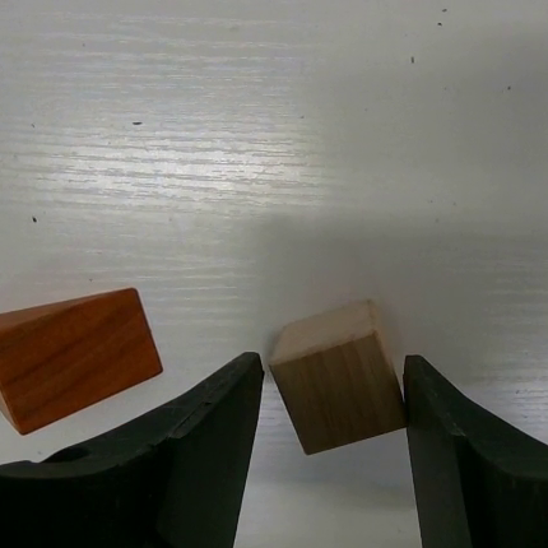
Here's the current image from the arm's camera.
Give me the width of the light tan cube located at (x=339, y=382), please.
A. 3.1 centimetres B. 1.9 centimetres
A. 3.1 centimetres
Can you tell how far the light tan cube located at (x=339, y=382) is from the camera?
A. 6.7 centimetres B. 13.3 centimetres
B. 13.3 centimetres
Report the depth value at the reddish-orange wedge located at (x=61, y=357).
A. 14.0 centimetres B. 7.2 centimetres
A. 14.0 centimetres
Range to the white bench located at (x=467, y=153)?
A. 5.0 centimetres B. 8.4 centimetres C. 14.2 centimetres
C. 14.2 centimetres
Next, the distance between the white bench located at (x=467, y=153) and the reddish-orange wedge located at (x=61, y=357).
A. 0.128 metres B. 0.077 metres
A. 0.128 metres
